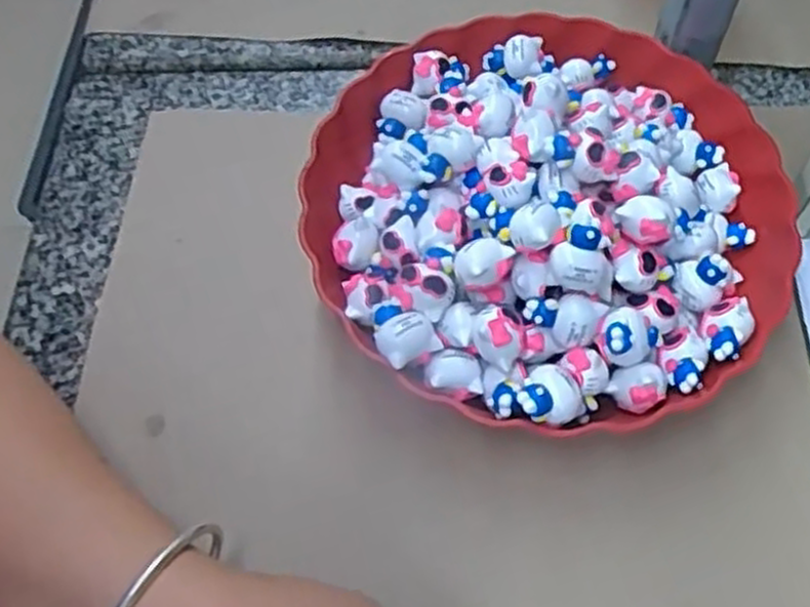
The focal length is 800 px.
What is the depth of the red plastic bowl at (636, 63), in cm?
40.6
